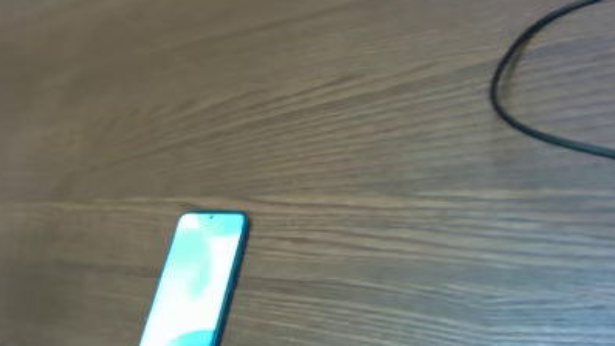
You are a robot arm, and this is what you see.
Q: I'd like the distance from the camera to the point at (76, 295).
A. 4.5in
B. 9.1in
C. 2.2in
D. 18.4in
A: D.
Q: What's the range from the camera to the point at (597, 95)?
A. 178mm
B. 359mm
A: B.
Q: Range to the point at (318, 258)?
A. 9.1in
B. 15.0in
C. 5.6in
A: B.
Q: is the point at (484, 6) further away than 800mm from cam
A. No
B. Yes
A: A.
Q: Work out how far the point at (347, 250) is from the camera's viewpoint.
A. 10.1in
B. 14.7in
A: B.
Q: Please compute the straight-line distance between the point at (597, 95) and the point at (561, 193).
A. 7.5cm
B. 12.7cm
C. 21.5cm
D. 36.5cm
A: A.
